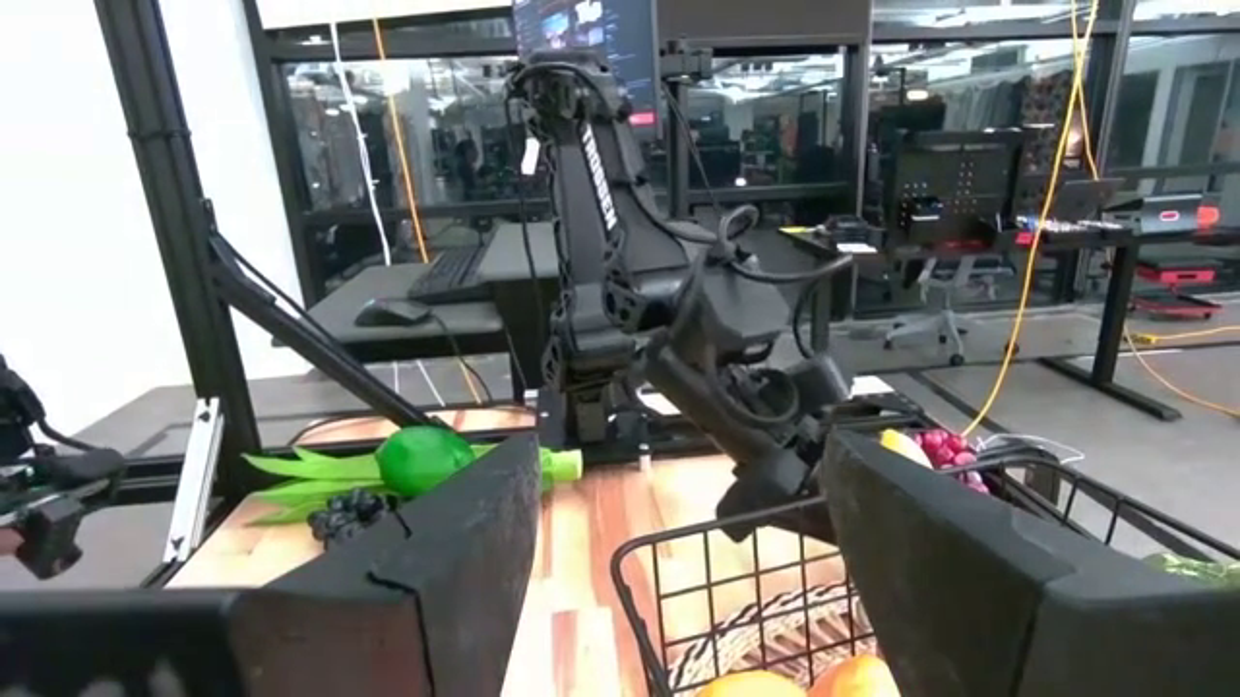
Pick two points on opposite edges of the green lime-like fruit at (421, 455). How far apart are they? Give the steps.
Physical size ≈ 6.8 cm
Opposite edges: (384, 481), (453, 434)
Apparent size = √((453 − 384)² + (481 − 434)²) = 83 px
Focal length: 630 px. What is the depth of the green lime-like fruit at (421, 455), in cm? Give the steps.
Depth = focal length × physical size / apparent size = 630 × 6.8 / 83 = 51.6 cm
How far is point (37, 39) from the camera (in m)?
2.478
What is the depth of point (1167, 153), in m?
3.555
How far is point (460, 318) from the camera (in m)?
1.027
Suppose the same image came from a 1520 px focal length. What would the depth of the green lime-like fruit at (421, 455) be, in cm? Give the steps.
Depth = focal length × physical size / apparent size = 1520 × 6.8 / 83 = 124.5 cm
